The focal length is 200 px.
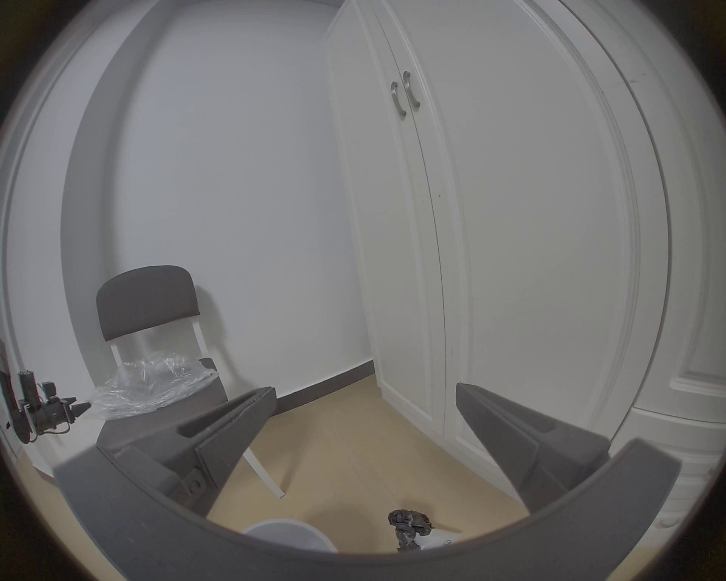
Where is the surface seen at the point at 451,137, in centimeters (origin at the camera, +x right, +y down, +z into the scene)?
(16.8, -29.2, 28.7)

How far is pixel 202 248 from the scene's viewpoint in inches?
25.19

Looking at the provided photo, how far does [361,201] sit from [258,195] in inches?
18.53

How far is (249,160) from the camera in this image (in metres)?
0.682

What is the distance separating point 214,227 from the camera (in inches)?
25.80

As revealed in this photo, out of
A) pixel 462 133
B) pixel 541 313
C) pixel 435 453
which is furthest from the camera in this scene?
pixel 435 453

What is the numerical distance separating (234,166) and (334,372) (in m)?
1.096

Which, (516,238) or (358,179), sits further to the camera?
(358,179)

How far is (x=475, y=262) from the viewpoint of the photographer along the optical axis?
0.331 m

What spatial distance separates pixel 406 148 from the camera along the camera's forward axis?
0.388 m

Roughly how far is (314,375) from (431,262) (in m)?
0.809

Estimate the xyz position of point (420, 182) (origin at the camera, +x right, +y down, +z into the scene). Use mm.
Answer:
(128, -243, 389)

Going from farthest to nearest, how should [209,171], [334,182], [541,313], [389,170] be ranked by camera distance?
[334,182], [209,171], [389,170], [541,313]

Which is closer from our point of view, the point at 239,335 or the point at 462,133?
the point at 462,133

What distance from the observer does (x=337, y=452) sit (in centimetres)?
60.4

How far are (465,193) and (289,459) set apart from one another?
3.239 feet

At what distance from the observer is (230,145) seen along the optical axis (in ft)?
2.056

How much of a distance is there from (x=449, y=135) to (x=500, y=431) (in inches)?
17.24

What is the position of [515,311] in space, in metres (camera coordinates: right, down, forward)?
(0.261, 0.033, 0.278)

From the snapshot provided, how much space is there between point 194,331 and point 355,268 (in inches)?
29.95

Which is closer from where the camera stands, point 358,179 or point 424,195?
point 424,195

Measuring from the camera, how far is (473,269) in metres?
0.337

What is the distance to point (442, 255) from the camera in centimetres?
39.2
